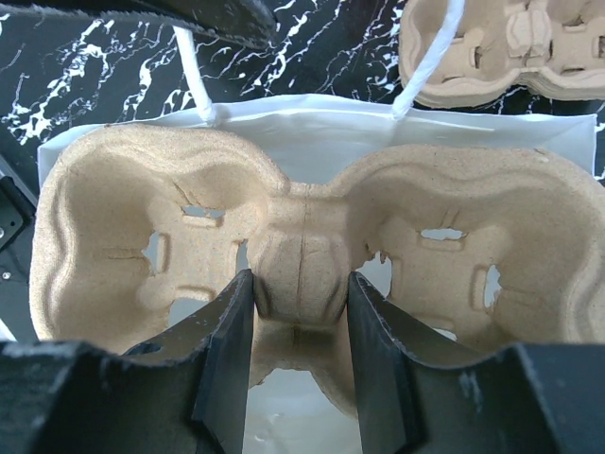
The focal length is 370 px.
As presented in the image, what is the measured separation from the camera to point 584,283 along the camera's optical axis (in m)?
0.125

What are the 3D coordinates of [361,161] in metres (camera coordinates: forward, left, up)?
(0.134, -0.020, 0.025)

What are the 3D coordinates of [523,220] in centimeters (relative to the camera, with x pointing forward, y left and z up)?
(14.3, -8.4, 0.4)

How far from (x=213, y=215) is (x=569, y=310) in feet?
0.479

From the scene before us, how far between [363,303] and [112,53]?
49.2cm

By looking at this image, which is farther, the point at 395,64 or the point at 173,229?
the point at 395,64

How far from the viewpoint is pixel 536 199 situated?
0.433 ft

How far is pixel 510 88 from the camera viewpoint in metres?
0.380

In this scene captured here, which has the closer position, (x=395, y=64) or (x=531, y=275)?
(x=531, y=275)

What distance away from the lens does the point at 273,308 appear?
139mm

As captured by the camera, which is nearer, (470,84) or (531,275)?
(531,275)

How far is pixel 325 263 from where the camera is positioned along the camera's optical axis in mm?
135

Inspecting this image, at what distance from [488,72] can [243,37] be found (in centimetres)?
32.2

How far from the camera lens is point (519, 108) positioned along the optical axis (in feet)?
1.238

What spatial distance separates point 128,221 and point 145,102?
33.4 cm

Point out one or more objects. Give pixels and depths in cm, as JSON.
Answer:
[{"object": "pulp carrier", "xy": [302, 222], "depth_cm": 13.9}]

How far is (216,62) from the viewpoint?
1.414 ft

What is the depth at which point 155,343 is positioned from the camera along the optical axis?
0.078 m
